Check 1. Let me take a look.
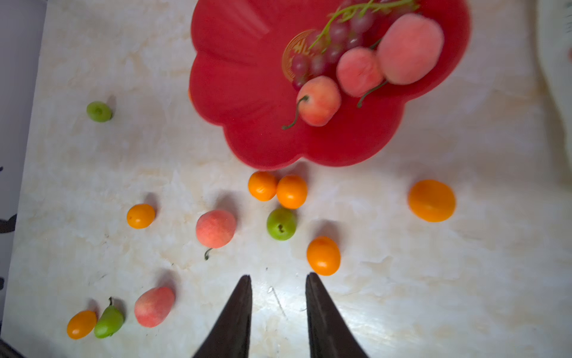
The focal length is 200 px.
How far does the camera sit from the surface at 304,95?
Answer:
About 18.8 centimeters.
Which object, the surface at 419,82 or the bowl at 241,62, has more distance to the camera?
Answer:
The bowl at 241,62.
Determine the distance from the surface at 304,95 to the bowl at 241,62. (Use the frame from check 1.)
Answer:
About 10.6 centimeters.
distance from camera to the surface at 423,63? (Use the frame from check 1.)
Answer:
About 14.2 centimeters.
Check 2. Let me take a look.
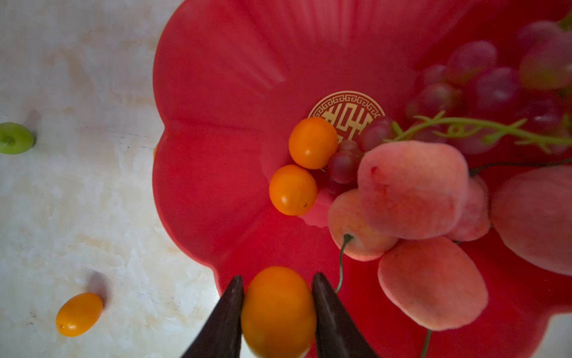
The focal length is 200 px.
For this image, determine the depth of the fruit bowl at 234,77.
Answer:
About 14.5 centimeters.
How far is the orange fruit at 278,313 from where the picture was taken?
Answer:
About 7.6 centimeters.
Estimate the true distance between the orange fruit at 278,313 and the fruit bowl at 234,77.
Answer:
About 13.7 centimeters.
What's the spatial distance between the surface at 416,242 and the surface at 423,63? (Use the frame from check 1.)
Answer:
About 14.0 centimeters.
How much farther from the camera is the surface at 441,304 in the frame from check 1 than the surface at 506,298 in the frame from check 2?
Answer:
7.6 centimeters.
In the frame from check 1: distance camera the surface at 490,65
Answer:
About 17.3 centimeters.
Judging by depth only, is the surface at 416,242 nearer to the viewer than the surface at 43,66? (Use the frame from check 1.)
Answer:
Yep.
